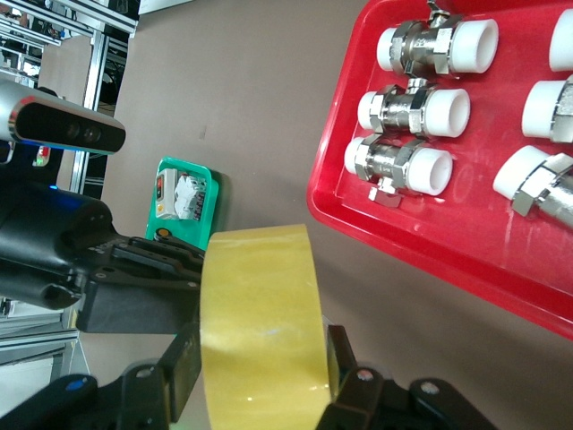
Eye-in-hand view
**Tell me the distance from the viewpoint to the surface at (x=331, y=139). In meters, please. Round it. Number only.**
0.42

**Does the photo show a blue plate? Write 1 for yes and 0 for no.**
0

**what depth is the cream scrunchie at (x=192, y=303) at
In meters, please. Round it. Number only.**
no cream scrunchie visible

**Locate the tape and estimate the distance from the camera (meters).**
(x=260, y=296), 0.14m

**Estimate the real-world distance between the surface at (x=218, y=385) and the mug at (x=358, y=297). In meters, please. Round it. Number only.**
not in frame

**Depth estimate for the surface at (x=389, y=139), please. In meters, please. Round it. Number only.**
0.35

